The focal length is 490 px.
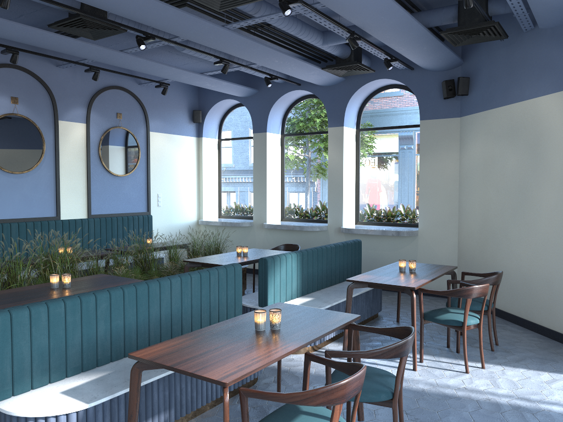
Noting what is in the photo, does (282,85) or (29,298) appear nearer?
(29,298)

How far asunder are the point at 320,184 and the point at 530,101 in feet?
13.4

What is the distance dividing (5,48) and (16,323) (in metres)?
5.49

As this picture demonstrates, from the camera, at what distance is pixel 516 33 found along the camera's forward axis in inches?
232

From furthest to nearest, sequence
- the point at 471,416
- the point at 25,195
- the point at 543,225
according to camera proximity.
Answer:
the point at 25,195 > the point at 543,225 > the point at 471,416

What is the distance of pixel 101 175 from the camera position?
8141 millimetres

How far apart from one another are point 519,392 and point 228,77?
751 centimetres

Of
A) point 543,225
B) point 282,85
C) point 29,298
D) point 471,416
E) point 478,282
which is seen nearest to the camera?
point 471,416

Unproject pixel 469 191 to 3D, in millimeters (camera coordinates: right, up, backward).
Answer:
(2658, 276, -6882)

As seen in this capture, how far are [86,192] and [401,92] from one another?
5.42 m

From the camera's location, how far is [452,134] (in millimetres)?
7181

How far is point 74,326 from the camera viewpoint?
122 inches

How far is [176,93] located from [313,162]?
3.02m

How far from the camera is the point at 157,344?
109 inches

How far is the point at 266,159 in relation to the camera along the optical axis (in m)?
9.09

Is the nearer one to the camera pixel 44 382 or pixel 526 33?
pixel 44 382

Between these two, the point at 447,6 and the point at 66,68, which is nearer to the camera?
the point at 447,6

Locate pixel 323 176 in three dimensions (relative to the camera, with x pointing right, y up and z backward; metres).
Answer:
(0.77, 0.63, -8.99)

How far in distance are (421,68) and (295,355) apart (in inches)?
191

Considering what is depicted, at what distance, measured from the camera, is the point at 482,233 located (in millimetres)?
6596

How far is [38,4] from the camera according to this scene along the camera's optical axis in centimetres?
599

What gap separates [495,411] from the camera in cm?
360

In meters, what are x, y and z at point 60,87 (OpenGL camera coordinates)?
(-3.40, 1.90, -7.49)
